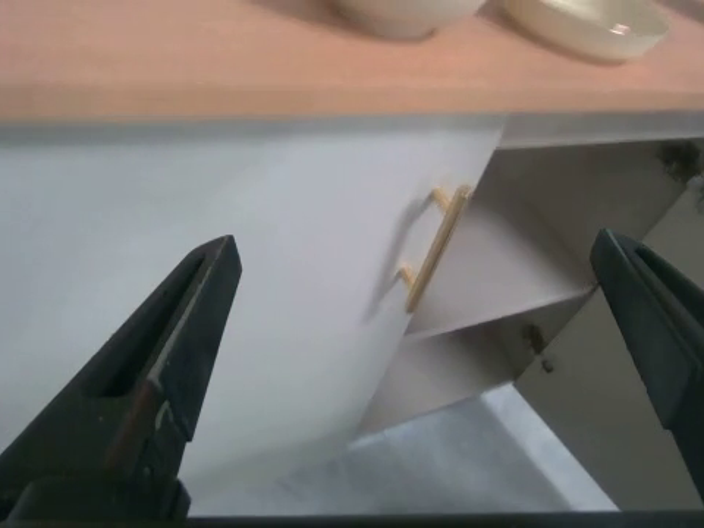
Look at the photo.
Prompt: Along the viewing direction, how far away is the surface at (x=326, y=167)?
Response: That's 29.7 cm.

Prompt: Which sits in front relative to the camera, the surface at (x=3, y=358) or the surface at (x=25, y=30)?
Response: The surface at (x=25, y=30) is nearer.

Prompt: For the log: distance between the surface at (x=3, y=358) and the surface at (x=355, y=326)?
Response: Close to 27.9 cm.

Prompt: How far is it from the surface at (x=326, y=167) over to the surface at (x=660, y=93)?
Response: approx 26.6 cm

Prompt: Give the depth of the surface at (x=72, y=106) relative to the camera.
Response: That's 20.0 cm.

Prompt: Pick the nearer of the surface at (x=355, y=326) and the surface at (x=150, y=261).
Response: Going with the surface at (x=150, y=261).

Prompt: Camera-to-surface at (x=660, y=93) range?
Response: Maybe 35.0 cm.

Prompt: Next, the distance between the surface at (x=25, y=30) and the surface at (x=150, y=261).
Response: approx 13.5 cm

